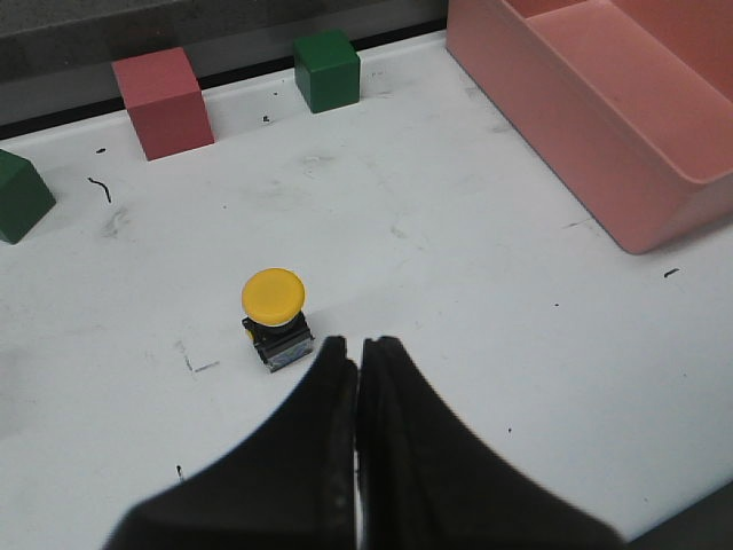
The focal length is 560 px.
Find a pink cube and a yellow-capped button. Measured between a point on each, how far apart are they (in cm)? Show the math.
Pink cube: at (158, 85), depth ~ 45.7 cm
Yellow-capped button: at (273, 297), depth ~ 33.6 cm
Gap across the image ~ 19.6 cm
Depth gap = 45.7 - 33.6 = 12.1 cm
Distance = sqrt(gap across the image**2 + depth gap**2) = sqrt(19.6**2 + 12.1**2) = 23.0 cm
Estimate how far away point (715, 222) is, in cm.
47.4
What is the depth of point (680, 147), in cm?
52.0
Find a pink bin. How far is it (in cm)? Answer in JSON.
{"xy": [616, 86], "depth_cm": 56.5}
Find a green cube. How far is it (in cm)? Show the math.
Pixel: (326, 60)
Edge pixels: (318, 33), (336, 106)
Apparent span = sqrt((336 - 318)**2 + (106 - 33)**2) = 75 px
Physical span ~ 6.6 cm
Depth = focal length * physical span / apparent span = 560 * 6.6 / 75 = 49.3 cm
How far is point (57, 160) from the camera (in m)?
0.49
